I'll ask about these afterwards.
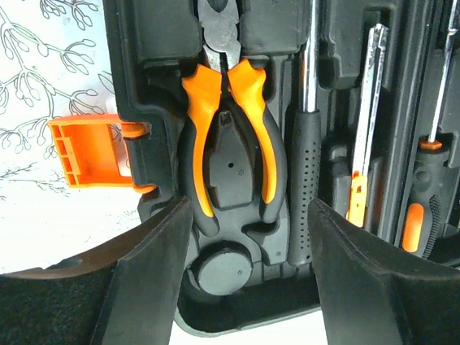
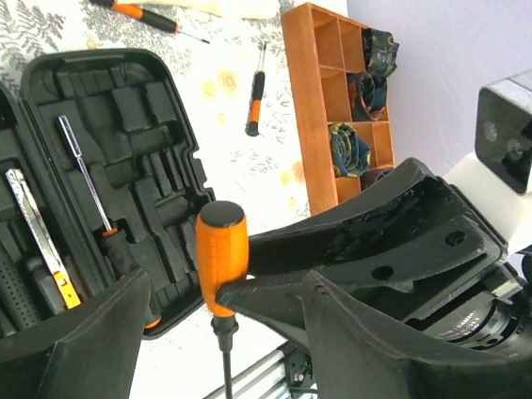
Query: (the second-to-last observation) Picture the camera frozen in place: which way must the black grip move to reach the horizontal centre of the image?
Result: left
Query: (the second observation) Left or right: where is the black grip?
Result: left
